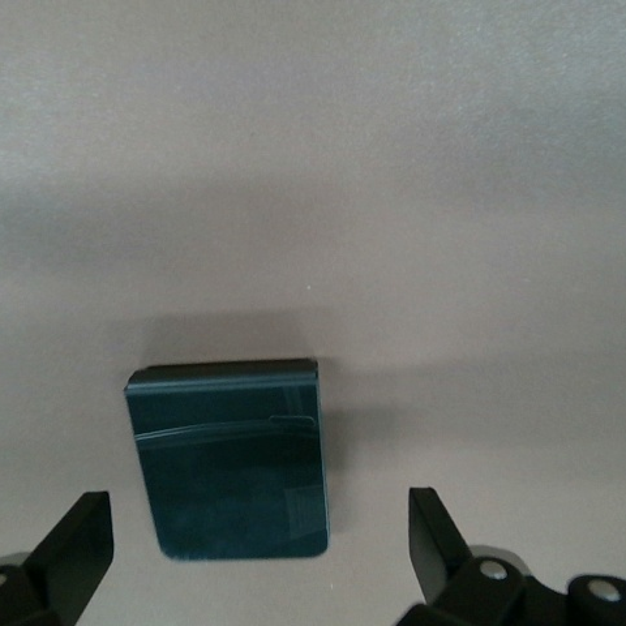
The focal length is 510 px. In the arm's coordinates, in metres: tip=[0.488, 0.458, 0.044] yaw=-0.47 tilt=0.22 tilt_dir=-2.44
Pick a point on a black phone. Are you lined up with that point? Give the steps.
Black phone: pixel (230, 450)
Where the gripper would land: (269, 458)
Gap right in the picture ≈ -0.015 m
Gap up in the picture ≈ 0.003 m
Picture right, in the arm's axes = (cos(yaw), sin(yaw)) = (cos(-0.47), sin(-0.47)) = (0.892, -0.453)
Picture up, in the arm's axes = (-sin(yaw), cos(yaw)) = (0.453, 0.892)
Move = gap right · picture right + gap up · picture up = -0.015 · (0.892, -0.453) + 0.003 · (0.453, 0.892) = (-0.012, 0.009) m
Target = tip + move = (0.488, 0.458) + (-0.012, 0.009) = (0.476, 0.467) m
Length of the move = √((-0.012)² + 0.009²) = 0.015 m
Lined up (within 0.02 m)? 0.015 < 0.02, so yes
